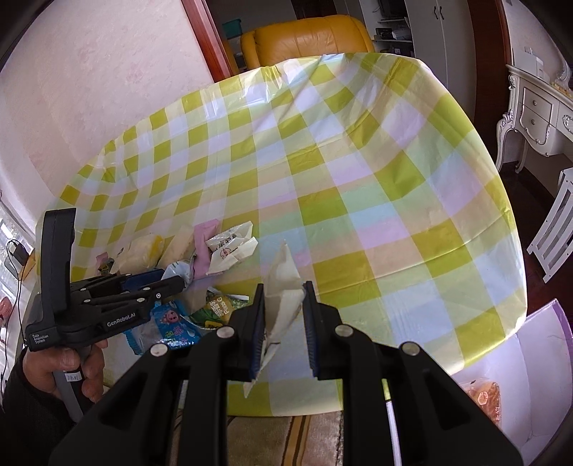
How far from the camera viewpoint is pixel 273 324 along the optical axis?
103 mm

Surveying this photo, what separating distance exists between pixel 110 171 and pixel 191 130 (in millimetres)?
301

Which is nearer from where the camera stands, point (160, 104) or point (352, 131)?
point (352, 131)

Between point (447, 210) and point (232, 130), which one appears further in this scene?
point (232, 130)

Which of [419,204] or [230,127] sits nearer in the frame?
[419,204]

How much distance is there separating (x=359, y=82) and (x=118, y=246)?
1.888ft

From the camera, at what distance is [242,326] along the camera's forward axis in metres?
0.083

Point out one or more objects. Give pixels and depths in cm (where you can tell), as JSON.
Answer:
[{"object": "white box", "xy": [519, 358]}, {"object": "orange snack", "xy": [484, 394]}, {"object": "white dresser", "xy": [537, 107]}, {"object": "cream snack packet", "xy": [282, 279], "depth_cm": 11.2}, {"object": "orange armchair", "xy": [304, 39]}]

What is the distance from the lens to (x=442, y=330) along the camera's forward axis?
142mm

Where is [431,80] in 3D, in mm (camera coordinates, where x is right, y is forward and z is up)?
(181, 177, 193)

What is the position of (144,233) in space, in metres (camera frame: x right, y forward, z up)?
(-0.269, 0.360, 0.004)

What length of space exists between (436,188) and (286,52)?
1242mm

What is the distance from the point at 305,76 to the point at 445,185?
1.328 ft

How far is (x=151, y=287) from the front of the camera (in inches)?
6.93

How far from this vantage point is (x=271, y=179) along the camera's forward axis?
34.3cm

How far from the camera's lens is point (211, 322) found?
0.180 metres

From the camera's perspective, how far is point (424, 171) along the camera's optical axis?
0.726 feet

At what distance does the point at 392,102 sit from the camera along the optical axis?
0.243m
